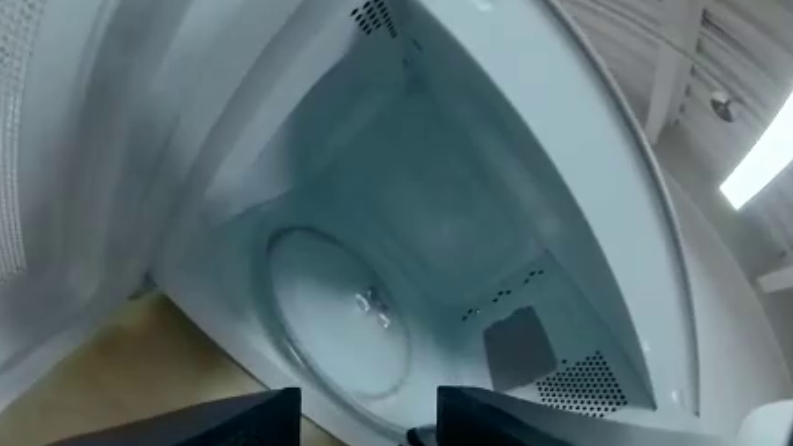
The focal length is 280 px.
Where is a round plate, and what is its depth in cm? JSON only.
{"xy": [335, 322], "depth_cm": 23.6}
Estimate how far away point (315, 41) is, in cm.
7.9
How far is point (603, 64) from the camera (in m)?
0.064
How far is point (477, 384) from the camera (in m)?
0.277
